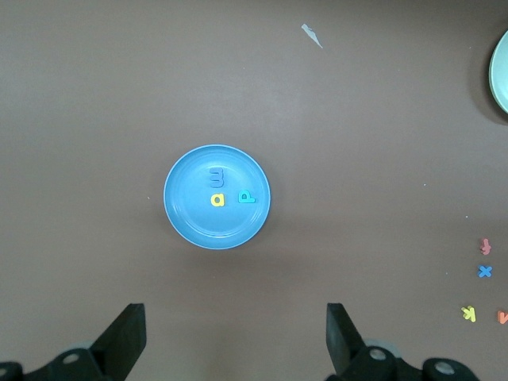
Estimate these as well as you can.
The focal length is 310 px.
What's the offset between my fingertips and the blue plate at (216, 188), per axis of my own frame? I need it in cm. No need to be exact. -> That's 7 centimetres to the left, 4 centimetres up and 42 centimetres forward.
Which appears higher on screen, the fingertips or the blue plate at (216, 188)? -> The blue plate at (216, 188) is higher in the photo.
